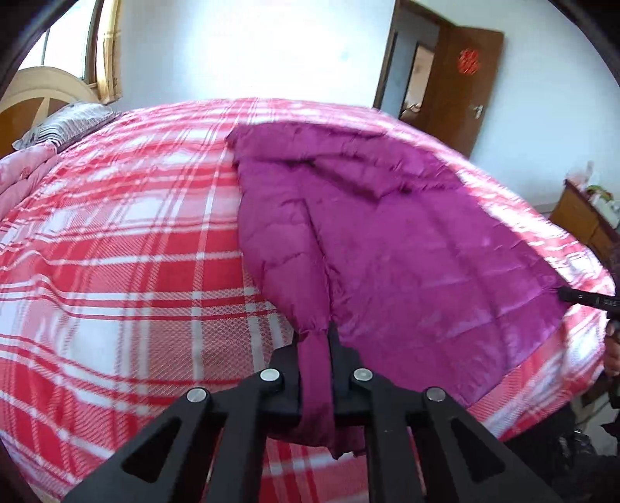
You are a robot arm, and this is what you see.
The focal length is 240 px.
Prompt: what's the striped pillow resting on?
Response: The striped pillow is on the bed, at the headboard end.

Prompt: Tell me the distance from the viewpoint to the large magenta quilted coat seen at (x=407, y=248). No need to be exact.
Response: about 192 millimeters

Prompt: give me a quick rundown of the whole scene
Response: A bedroom with a bed covered in a red and white plaid sheet, with a magenta quilted item spread on top. A black gripper in the foreground pinches its near edge, and another black tool reaches in from the right. A window, an open brown door and a small wooden cabinet are around the bed.

Prompt: how far away is the open brown door seen at (x=457, y=89) from the camera in this shot
No need to be exact.
Response: about 1606 millimeters

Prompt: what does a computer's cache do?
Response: It keeps recently or frequently used data in fast storage so it can be accessed more quickly.

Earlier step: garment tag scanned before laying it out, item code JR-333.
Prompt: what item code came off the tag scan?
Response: JR-333

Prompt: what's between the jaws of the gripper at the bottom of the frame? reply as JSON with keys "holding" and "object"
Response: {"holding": true, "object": "magenta quilted fabric"}

